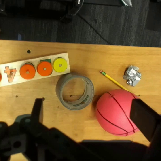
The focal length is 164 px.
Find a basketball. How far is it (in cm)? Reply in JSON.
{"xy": [115, 112], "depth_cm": 37.4}
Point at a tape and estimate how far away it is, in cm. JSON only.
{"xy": [89, 96], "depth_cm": 41.9}
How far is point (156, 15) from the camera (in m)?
1.444
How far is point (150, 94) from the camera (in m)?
0.503
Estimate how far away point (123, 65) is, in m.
0.466
